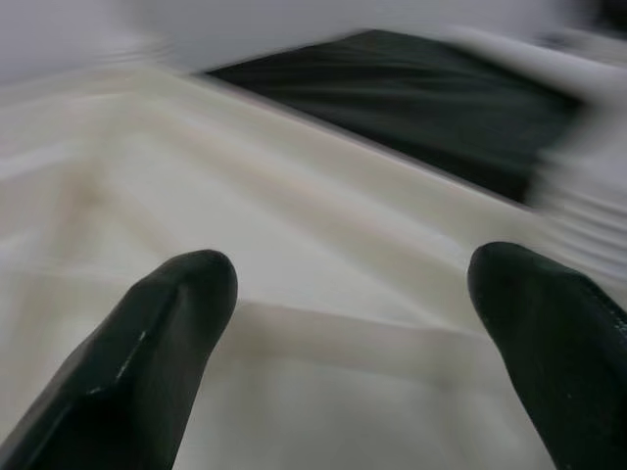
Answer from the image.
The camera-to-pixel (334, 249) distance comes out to 18.7 cm.
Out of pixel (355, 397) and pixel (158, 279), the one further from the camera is pixel (355, 397).
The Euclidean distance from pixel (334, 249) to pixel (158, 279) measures 11.8 cm.
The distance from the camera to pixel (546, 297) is 7.4 cm.
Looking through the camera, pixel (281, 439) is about 12.7 cm away.
